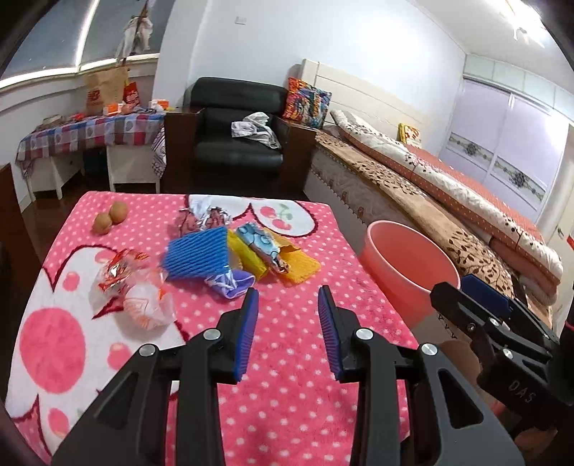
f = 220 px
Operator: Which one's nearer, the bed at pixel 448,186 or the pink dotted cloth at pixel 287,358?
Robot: the pink dotted cloth
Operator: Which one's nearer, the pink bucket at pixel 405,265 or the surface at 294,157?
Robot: the pink bucket at pixel 405,265
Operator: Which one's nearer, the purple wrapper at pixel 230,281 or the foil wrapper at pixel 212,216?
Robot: the purple wrapper
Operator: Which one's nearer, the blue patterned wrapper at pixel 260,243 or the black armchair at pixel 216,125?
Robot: the blue patterned wrapper
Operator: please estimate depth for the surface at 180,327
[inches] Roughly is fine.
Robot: about 8 inches
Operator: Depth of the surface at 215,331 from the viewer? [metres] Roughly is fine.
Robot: about 0.08 metres
